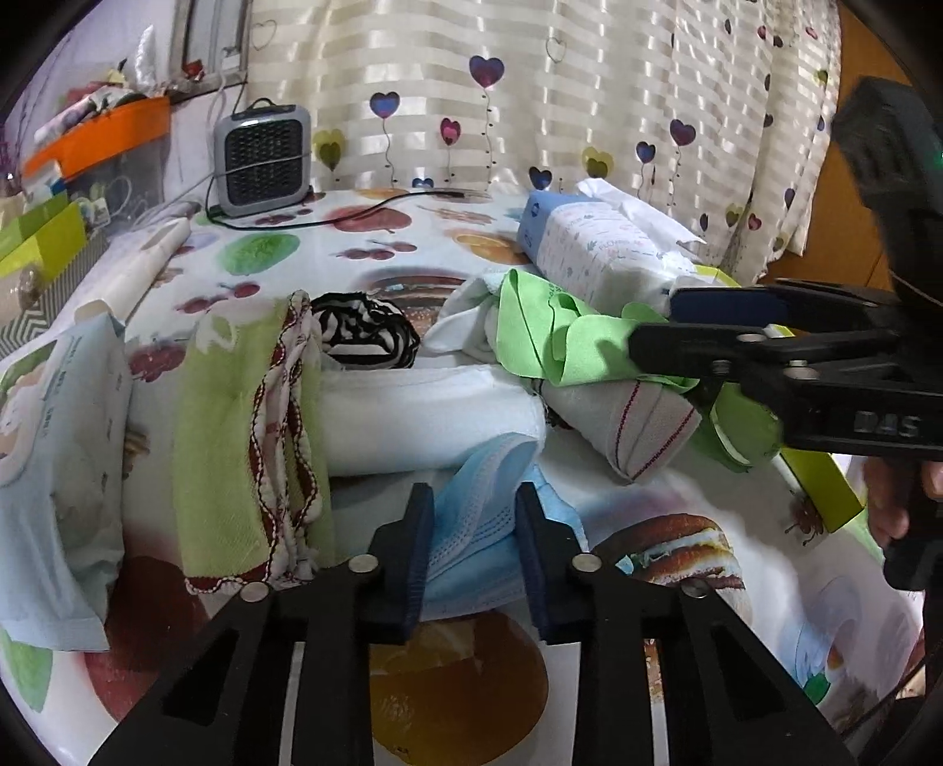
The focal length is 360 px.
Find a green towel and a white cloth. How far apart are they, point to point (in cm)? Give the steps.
Green towel: at (250, 474), depth ≈ 8.7 cm
White cloth: at (388, 421), depth ≈ 14.2 cm
Difference in the image plane ≈ 3.1 cm
Depth difference = 14.2 − 8.7 = 5.5 cm
Straight-line distance = √(difference in the image plane² + depth difference²) = √(3.1² + 5.5²) = 6.3 cm
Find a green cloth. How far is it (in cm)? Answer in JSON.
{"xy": [551, 336], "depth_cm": 15.0}
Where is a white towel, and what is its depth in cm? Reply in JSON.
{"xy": [640, 423], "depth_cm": 13.6}
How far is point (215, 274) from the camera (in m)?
0.237
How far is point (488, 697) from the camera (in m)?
0.090
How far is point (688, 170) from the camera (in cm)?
60.9
